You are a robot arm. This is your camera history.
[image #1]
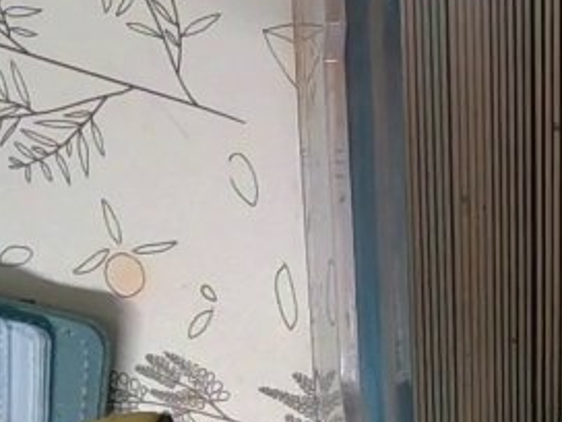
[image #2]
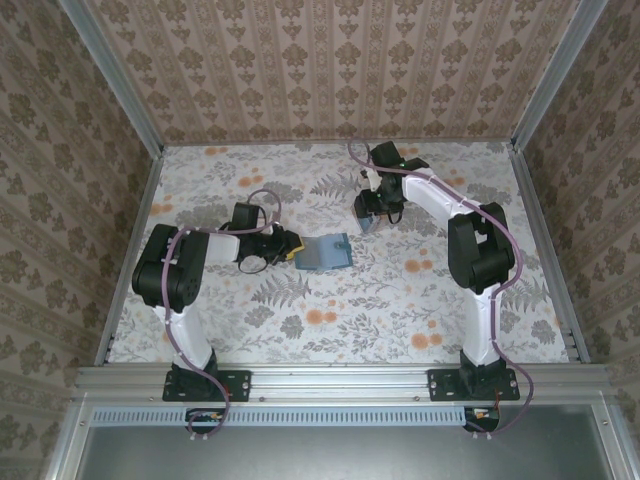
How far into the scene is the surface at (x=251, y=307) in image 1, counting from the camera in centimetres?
16.5

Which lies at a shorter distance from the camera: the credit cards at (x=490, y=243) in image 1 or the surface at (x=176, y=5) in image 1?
credit cards at (x=490, y=243) in image 1

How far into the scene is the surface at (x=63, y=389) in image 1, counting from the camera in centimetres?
17.7

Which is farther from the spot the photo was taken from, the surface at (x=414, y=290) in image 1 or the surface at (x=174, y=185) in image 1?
surface at (x=174, y=185) in image 1

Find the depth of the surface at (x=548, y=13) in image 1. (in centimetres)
8.2

